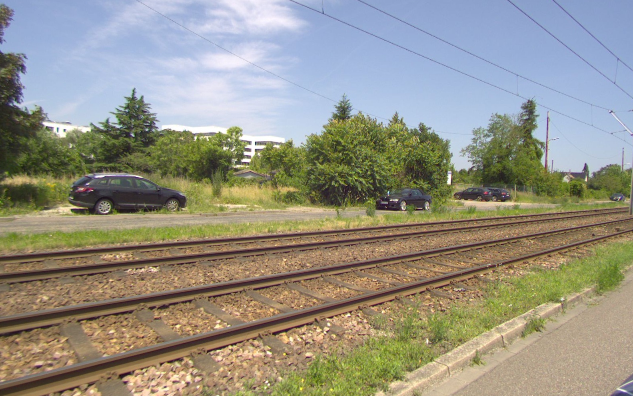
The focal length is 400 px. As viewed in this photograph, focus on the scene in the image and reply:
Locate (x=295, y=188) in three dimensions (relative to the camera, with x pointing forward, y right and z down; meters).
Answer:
(25.38, -1.37, -0.60)

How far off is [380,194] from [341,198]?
2.92m

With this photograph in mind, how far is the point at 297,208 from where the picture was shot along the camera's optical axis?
21207mm

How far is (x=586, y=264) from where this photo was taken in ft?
25.4

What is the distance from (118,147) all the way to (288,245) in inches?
3182

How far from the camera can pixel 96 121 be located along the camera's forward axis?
7818cm

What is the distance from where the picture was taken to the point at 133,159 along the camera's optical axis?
74.3 meters

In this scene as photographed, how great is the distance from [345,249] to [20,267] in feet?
19.0

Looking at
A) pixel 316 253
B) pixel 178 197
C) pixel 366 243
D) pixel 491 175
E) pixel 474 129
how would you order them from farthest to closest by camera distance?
pixel 474 129
pixel 491 175
pixel 178 197
pixel 366 243
pixel 316 253

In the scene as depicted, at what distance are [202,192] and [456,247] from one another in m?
17.8

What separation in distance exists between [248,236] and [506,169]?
65.0 metres

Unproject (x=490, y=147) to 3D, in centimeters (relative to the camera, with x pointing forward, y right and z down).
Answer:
(6868, 2985, -836)

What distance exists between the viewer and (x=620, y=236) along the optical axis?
13432mm

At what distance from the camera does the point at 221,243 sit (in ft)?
29.9

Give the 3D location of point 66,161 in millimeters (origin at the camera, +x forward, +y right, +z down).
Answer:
(59423, -37823, -5332)

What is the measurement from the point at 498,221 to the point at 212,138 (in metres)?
44.8

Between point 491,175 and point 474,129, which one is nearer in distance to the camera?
point 491,175

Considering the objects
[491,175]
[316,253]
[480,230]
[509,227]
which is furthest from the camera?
[491,175]

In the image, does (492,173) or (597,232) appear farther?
(492,173)

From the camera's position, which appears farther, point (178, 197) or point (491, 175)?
point (491, 175)

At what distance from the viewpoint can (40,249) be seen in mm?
7396

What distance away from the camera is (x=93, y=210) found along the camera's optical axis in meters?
15.6

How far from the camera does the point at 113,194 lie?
49.8 ft
